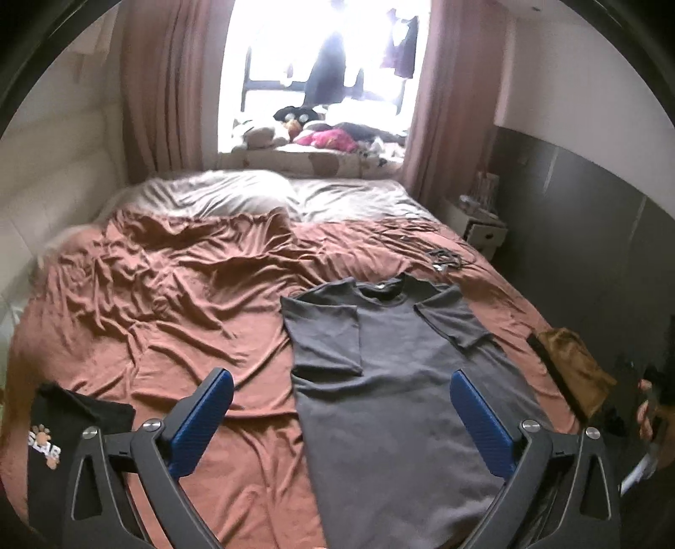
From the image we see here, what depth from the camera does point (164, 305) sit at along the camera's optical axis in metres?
0.561

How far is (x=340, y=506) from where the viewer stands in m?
0.292

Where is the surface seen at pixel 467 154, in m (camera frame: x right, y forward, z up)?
(0.924, 1.526, 1.000)

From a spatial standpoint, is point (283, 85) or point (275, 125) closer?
point (275, 125)

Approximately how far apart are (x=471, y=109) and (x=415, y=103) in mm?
433

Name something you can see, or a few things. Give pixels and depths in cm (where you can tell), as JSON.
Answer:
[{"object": "bed", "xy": [177, 296], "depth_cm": 58.6}, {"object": "paw-print logo", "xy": [44, 439]}, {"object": "grey T-shirt", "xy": [401, 380], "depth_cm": 49.7}]

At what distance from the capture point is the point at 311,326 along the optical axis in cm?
59.8

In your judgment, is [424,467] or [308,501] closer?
[308,501]

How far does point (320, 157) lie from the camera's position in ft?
4.854

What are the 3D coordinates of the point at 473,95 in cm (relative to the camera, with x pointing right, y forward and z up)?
(93.5, 123.7, 136.9)

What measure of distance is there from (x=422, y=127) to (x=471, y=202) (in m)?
0.585

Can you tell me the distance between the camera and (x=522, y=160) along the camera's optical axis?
132.6 centimetres

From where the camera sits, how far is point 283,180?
1205 mm

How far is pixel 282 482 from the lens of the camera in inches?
12.52

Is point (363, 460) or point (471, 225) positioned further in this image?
point (471, 225)

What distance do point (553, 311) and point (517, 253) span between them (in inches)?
19.33

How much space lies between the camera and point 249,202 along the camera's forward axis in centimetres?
93.3

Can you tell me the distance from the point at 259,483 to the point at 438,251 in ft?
2.958
